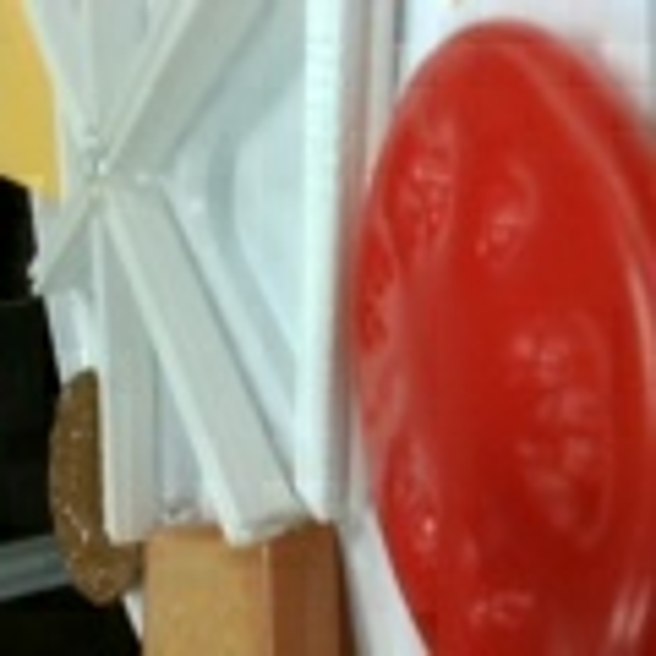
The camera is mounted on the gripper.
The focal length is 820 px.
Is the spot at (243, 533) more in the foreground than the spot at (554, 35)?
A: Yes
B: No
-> B
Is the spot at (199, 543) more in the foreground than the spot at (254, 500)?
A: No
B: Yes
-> A
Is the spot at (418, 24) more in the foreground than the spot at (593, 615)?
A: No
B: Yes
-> A
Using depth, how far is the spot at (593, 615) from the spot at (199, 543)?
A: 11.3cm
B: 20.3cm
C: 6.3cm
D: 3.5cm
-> A
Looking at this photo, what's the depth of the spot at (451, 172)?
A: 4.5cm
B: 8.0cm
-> B
